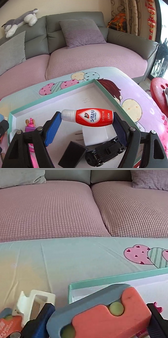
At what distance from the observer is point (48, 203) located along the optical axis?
46.5cm

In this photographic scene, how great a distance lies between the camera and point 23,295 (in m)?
0.166

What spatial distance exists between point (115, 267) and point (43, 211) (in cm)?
28.6

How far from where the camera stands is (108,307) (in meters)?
0.097

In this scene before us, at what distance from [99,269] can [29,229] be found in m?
0.217

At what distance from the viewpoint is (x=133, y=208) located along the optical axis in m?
0.461

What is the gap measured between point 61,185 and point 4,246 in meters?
0.460

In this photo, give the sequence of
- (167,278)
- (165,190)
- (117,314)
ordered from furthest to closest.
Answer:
1. (165,190)
2. (167,278)
3. (117,314)

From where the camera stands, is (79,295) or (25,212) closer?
(79,295)

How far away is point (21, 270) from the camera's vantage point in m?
0.247

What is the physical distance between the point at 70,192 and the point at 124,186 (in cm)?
27.6

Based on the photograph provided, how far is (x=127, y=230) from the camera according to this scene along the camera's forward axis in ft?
1.330

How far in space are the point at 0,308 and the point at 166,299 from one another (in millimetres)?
254

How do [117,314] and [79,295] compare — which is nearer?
[117,314]

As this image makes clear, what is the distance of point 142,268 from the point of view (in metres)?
0.252

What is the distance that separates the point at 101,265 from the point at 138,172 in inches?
24.06

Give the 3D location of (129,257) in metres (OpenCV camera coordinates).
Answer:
(0.084, 0.006, 0.275)

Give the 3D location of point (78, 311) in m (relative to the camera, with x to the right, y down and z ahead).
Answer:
(-0.004, 0.038, 0.096)

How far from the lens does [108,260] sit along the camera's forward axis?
269mm

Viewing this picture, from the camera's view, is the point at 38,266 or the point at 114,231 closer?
the point at 38,266

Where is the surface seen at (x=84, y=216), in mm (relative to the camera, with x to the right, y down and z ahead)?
(0, -109, 428)

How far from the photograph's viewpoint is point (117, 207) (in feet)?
1.600

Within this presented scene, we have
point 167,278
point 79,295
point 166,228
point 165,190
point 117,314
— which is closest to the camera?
point 117,314
